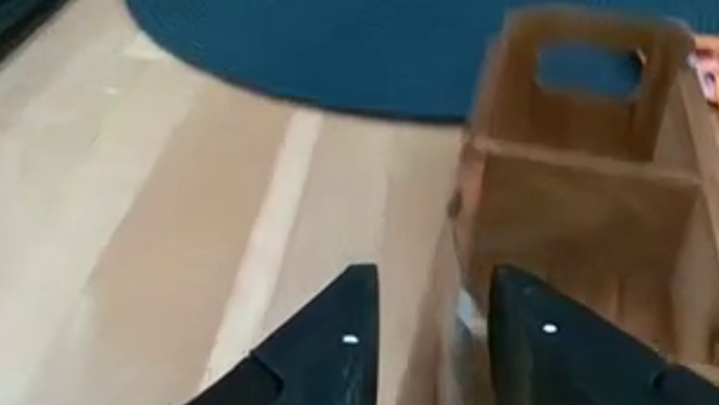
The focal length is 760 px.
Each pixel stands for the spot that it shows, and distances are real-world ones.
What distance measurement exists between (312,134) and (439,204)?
69 mm

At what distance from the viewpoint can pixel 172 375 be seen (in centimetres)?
21.8

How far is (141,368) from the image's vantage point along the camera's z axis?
0.22 m

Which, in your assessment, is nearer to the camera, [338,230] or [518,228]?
[518,228]

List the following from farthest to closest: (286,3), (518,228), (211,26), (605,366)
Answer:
(286,3) → (211,26) → (518,228) → (605,366)

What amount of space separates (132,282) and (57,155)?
8.5cm

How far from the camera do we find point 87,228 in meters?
0.27

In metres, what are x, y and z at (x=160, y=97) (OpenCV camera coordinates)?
(-0.091, -0.049, 0.346)

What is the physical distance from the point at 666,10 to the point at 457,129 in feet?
0.67

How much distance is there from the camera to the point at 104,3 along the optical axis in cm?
42.7

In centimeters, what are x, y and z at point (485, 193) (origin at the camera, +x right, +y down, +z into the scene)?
(4.0, -0.3, 24.0)

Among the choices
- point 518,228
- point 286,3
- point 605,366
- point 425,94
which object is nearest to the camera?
point 605,366

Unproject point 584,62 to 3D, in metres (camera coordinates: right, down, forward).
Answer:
(0.099, -0.062, 0.329)

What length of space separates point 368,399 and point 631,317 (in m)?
0.18

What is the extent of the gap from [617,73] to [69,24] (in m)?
0.28

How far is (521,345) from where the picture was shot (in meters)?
0.09

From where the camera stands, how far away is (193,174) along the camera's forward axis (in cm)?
29.8

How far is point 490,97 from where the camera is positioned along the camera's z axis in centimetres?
26.0

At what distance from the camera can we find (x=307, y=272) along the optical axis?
0.26 m

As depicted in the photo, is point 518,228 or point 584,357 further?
point 518,228

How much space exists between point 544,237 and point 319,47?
18.7 cm

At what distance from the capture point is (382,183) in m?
0.30

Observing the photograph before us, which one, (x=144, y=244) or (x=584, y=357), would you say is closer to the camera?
(x=584, y=357)
